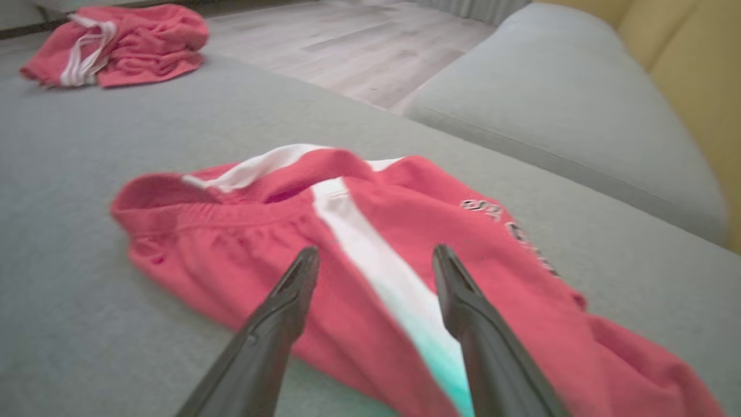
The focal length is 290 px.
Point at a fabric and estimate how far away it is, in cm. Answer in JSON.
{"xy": [546, 96], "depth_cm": 51.1}
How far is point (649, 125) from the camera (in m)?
0.51
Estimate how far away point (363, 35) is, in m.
1.94
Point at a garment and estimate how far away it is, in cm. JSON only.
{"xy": [220, 223], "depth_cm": 16.6}
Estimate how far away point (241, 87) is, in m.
0.35
